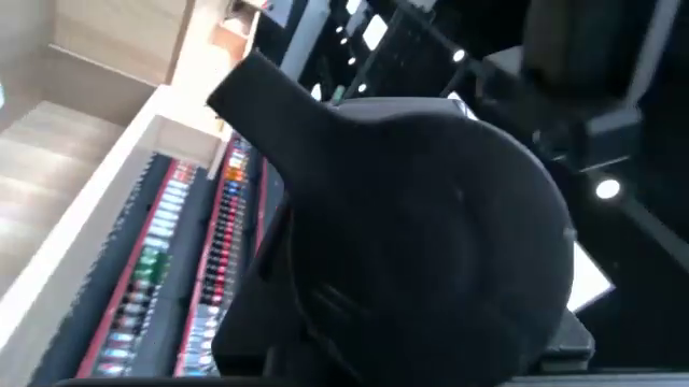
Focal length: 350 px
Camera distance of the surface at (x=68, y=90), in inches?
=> 33.6
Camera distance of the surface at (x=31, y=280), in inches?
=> 15.5
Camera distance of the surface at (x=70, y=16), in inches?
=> 30.7
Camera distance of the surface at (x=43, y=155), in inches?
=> 28.4
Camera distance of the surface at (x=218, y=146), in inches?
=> 41.1
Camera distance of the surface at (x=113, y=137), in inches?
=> 33.6
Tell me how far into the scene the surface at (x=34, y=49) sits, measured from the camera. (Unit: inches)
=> 28.2
